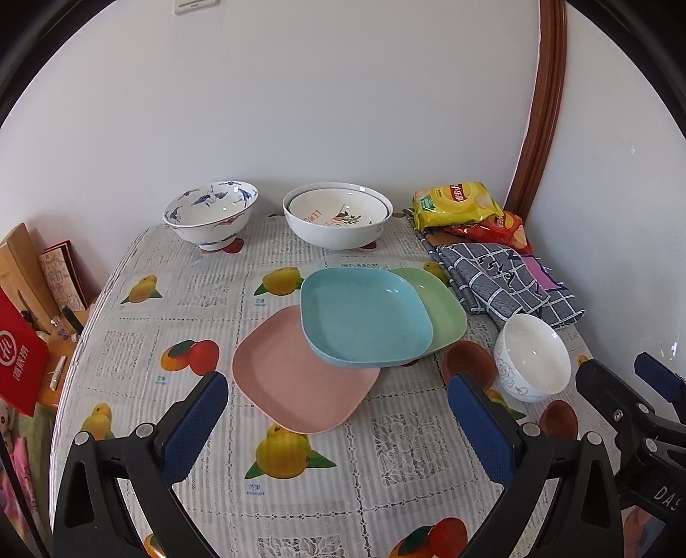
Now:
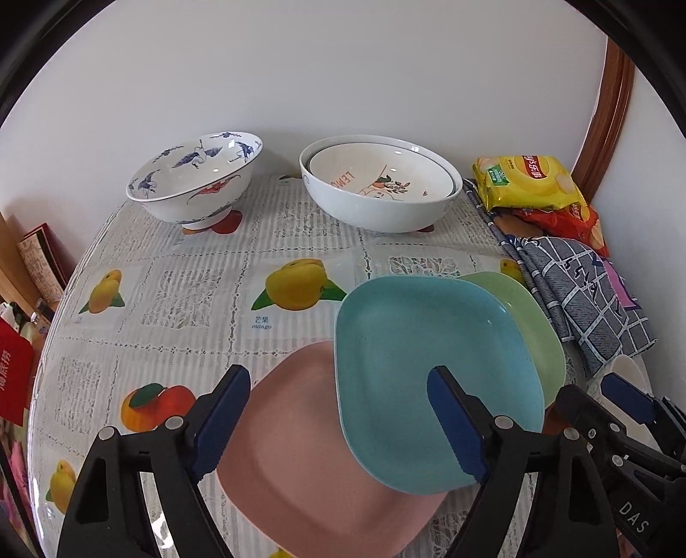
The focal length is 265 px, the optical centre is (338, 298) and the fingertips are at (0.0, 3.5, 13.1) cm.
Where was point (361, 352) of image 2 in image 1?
[316, 307]
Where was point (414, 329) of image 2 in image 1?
[348, 296]
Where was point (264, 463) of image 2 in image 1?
[261, 378]
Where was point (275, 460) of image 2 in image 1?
[268, 376]
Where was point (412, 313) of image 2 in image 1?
[348, 289]
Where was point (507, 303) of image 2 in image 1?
[420, 285]
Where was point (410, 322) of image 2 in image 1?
[346, 293]
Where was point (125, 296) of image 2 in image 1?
[161, 291]
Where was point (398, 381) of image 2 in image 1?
[341, 325]
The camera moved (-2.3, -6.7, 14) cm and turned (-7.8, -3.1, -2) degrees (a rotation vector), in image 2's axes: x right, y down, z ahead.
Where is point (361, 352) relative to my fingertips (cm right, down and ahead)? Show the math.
Same point in image 1: (316, 307)
Lens distortion: small
Without the rotation = (316, 307) rotated by (7.8, 3.1, 2) degrees = (331, 270)
Shift in y = 270 - 352 = -82 px
Pixels from centre = 270 - 298 = -28 px
Depth = (focal length * move down - pixels from centre * move ahead) / shift = (265 * (-6.7) - (-28) * 14) / (-82) = (-1775.5 - (-392)) / (-82) = -1383.5 / (-82) = 16.9 cm
Right of the camera = (x - centre x) * depth / focal length = (361 - 338) * 16.9 / 265 = 1.5 cm
Down from the camera = (y - centre y) * depth / focal length = (352 - 298) * 16.9 / 265 = 3.4 cm
Offset = (right, down, depth) - fingertips = (1.5, 3.4, 16.9) - (0.0, 3.5, 13.1) = (1.5, -0.1, 3.8) cm
Between the fingers? no
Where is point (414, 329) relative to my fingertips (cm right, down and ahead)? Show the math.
Same point in image 1: (348, 296)
Lens distortion: small
Without the rotation = (348, 296) rotated by (7.8, 3.1, 2) degrees = (363, 260)
Shift in y = 260 - 329 = -69 px
Pixels from centre = 260 - 298 = -38 px
Depth = (focal length * move down - pixels from centre * move ahead) / shift = (265 * (-6.7) - (-38) * 14) / (-69) = (-1775.5 - (-532)) / (-69) = -1243.5 / (-69) = 18.0 cm
Right of the camera = (x - centre x) * depth / focal length = (414 - 338) * 18.0 / 265 = 5.2 cm
Down from the camera = (y - centre y) * depth / focal length = (329 - 298) * 18.0 / 265 = 2.1 cm
Offset = (right, down, depth) - fingertips = (5.2, 2.1, 18.0) - (0.0, 3.5, 13.1) = (5.2, -1.4, 4.9) cm
Between the fingers? no
